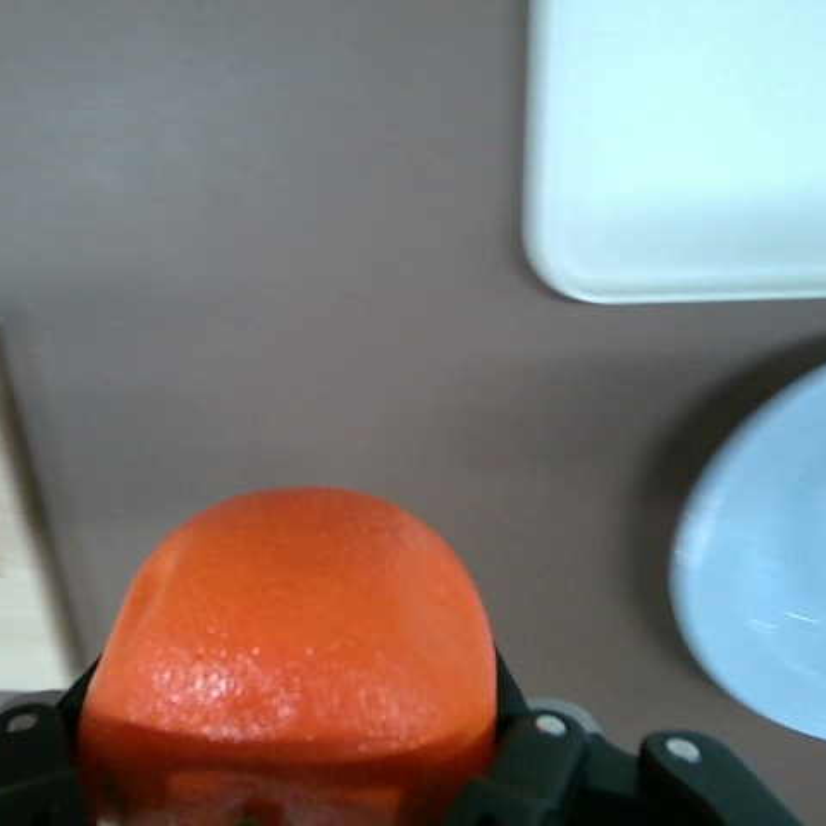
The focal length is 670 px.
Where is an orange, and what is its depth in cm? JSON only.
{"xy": [296, 671], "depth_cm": 10.0}
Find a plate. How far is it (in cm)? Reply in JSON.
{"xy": [782, 572], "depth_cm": 33.5}
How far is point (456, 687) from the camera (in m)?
0.11
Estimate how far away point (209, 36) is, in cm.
29.9
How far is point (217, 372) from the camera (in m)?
0.35
